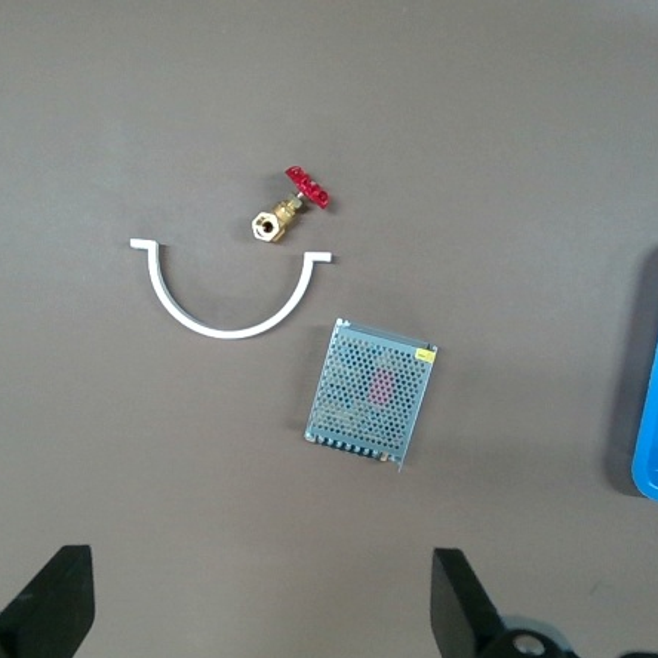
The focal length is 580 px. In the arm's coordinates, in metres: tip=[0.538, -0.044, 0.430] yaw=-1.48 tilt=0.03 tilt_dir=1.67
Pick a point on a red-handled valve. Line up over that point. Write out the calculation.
Red-handled valve: pixel (291, 205)
Spot straight below the gripper: (299, 384)
Gap right in the image: about -0.004 m
Gap up in the image: about 0.177 m
Image right, in the arm's axes = (cos(yaw), sin(yaw)) = (cos(-1.48), sin(-1.48)) = (0.091, -0.996)
Image up, in the arm's axes = (-sin(yaw), cos(yaw)) = (0.996, 0.091)
Move = gap right * image right + gap up * image up = -0.004 * (0.091, -0.996) + 0.177 * (0.996, 0.091) = (0.176, 0.020) m
Goal = tip + move = (0.538, -0.044) + (0.176, 0.020) = (0.714, -0.024) m
Distance to move = sqrt(0.176^2 + 0.020^2) = 0.177 m
Lined up to begin with (within 0.02 m)? 0.177 >= 0.02, so no
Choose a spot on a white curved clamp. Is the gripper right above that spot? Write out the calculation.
White curved clamp: pixel (227, 334)
Spot straight below the gripper: (299, 384)
Gap right in the image: about -0.070 m
Gap up in the image: about 0.055 m
Image right, in the arm's axes = (cos(yaw), sin(yaw)) = (cos(-1.48), sin(-1.48)) = (0.091, -0.996)
Image up, in the arm's axes = (-sin(yaw), cos(yaw)) = (0.996, 0.091)
Move = gap right * image right + gap up * image up = -0.070 * (0.091, -0.996) + 0.055 * (0.996, 0.091) = (0.048, 0.075) m
Goal = tip + move = (0.538, -0.044) + (0.048, 0.075) = (0.586, 0.031) m
Distance to move = sqrt(0.048^2 + 0.075^2) = 0.089 m
Lined up (within 0.02 m)? 0.089 >= 0.02, so no
